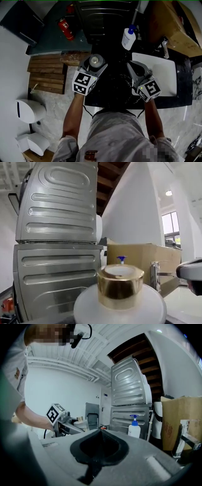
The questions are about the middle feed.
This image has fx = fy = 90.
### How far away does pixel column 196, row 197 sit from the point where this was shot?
Approx. 197.5cm.

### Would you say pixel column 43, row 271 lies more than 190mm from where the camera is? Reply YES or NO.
YES.

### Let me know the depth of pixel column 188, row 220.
Approx. 127.5cm.

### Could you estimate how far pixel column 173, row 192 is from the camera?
Approx. 153.7cm.

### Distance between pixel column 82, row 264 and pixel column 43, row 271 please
Approx. 21.9cm.

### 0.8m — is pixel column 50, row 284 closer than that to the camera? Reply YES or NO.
YES.

